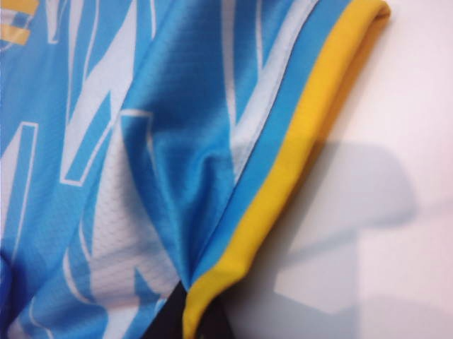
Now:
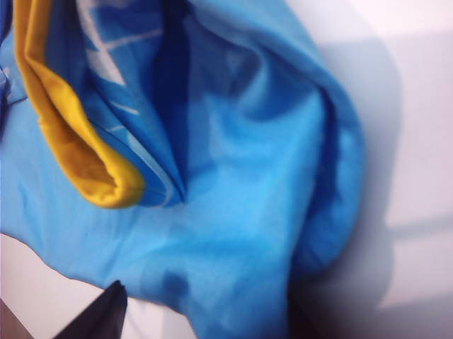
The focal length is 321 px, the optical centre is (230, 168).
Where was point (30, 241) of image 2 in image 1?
out of view
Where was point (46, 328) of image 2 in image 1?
out of view
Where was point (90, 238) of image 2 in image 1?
out of view
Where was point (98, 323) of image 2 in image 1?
on the gripper
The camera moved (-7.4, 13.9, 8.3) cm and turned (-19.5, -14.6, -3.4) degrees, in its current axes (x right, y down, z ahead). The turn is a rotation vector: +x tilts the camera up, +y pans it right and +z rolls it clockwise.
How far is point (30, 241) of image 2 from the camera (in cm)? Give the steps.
Match in image 1: out of view, so can't triangulate
Depth by eye ~ 25.1 cm
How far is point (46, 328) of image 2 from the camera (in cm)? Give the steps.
Match in image 1: out of view, so can't triangulate
Depth by eye ~ 24.5 cm
